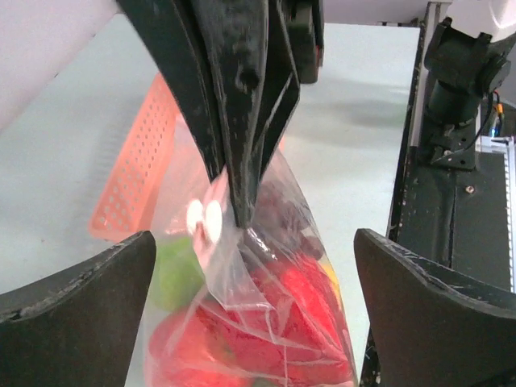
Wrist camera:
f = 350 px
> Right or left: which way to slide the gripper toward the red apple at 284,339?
Right.
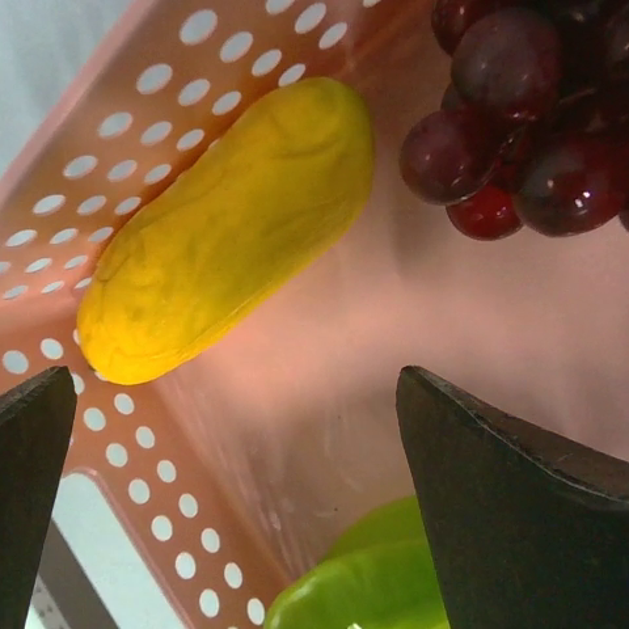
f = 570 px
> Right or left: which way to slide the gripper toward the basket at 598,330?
Right.
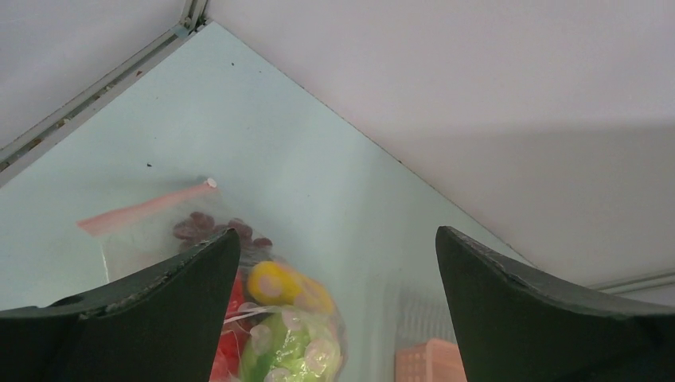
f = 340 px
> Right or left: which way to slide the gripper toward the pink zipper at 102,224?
Left.
